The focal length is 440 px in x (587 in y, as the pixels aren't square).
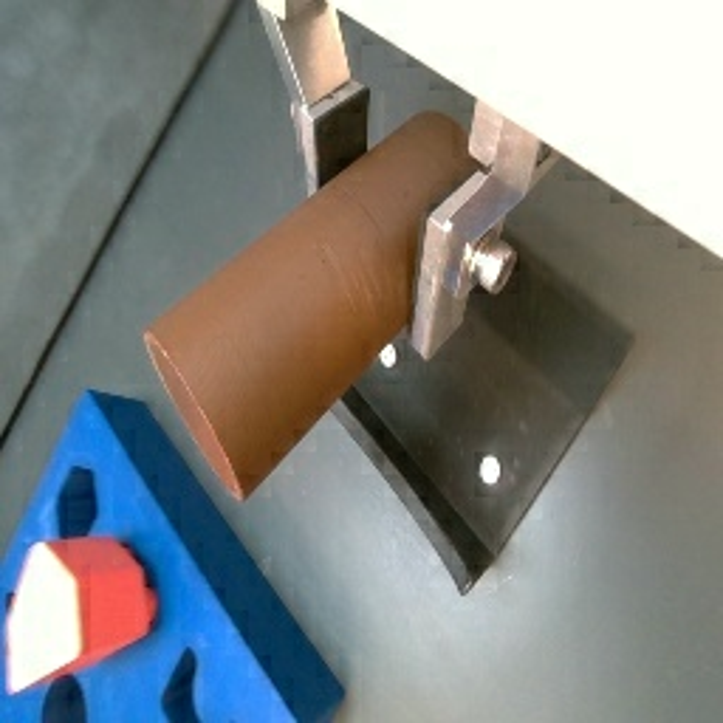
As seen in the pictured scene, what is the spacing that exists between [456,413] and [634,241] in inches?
4.46

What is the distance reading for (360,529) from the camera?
0.264 meters

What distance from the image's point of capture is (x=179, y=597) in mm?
248

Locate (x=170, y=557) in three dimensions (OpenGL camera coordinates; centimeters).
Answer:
(-10.5, -8.4, -25.5)

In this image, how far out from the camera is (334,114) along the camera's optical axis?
0.144m

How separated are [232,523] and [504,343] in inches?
7.74

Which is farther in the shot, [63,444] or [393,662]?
[63,444]

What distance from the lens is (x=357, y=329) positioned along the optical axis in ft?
0.412

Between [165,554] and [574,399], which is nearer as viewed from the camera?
[574,399]

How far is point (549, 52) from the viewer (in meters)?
0.065

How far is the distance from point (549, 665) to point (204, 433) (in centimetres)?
19.0

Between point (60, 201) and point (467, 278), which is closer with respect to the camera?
point (467, 278)

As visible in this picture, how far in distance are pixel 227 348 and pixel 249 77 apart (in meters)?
0.310

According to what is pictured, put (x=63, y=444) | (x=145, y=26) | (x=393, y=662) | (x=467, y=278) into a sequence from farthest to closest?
(x=145, y=26), (x=63, y=444), (x=393, y=662), (x=467, y=278)

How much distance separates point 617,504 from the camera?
0.697ft

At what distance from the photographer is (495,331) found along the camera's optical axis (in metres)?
0.242

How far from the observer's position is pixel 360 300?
0.410 feet

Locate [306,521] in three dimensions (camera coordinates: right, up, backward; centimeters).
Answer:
(-2.9, -7.4, -27.8)

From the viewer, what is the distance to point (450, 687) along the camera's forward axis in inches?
9.06

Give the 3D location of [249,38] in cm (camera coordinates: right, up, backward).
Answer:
(-8.6, 20.5, -36.7)

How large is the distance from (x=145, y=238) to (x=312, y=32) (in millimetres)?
304

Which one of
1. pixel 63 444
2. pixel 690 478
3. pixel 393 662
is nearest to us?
pixel 690 478

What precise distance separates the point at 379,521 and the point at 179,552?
0.382 feet
